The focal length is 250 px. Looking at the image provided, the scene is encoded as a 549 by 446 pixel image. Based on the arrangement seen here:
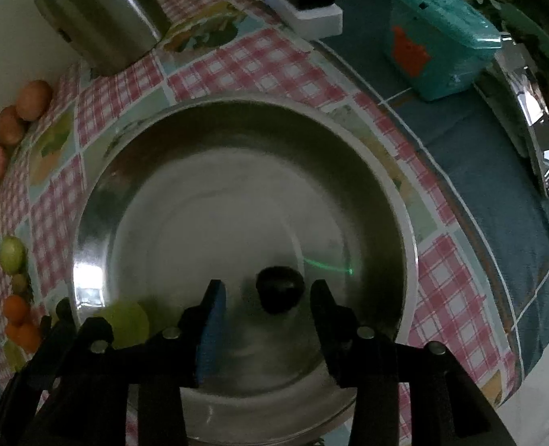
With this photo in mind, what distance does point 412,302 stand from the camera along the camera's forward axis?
0.108 m

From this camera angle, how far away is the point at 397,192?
119mm

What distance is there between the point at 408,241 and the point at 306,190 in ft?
0.235

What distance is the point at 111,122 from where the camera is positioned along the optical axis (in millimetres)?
201

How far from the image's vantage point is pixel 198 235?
16.4 centimetres

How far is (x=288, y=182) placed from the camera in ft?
0.524

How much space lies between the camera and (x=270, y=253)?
0.155 m

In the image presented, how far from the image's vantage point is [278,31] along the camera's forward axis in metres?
0.195

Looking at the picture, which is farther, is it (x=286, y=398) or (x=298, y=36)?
(x=298, y=36)

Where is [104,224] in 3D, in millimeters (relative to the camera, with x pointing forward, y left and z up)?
(160, 133, -1)

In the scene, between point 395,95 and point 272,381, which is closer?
point 272,381

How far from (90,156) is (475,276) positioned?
356mm

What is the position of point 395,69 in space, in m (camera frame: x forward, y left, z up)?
(0.173, -0.111, 0.139)

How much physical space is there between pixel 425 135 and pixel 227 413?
9.72 inches

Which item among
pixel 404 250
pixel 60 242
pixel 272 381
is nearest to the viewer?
pixel 404 250

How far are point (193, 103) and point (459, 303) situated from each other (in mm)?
231

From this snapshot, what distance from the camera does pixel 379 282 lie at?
0.128 metres

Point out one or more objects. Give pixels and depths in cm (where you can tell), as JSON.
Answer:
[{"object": "teal box", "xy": [436, 40]}, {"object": "dark round fruit", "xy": [280, 289], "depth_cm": 13.0}]
